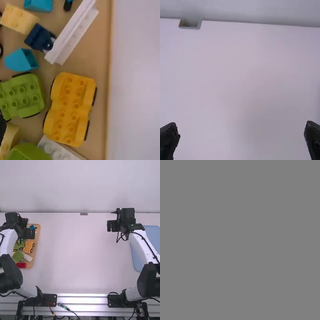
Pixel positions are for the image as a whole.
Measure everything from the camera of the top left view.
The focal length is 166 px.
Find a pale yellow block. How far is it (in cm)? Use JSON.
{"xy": [19, 19], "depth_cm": 23.6}
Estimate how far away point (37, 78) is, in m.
0.24
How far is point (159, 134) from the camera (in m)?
0.23
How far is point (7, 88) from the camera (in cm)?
23.4
